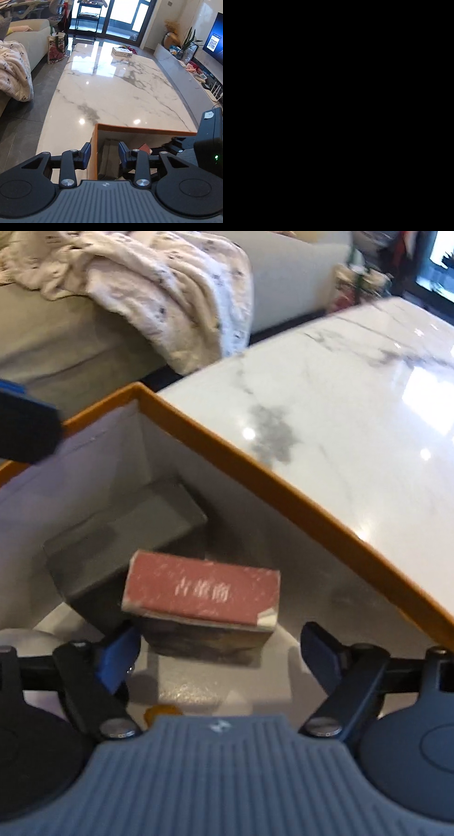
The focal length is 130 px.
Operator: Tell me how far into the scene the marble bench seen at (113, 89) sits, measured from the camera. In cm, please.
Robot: 49.4
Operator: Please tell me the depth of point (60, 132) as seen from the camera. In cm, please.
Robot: 30.8
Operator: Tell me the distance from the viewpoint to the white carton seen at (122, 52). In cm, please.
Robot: 74.2
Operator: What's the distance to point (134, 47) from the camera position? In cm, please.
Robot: 244.3
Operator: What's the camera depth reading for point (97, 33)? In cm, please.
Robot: 224.4
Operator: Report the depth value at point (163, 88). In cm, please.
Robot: 61.5
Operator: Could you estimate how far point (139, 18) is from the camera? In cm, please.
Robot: 214.4
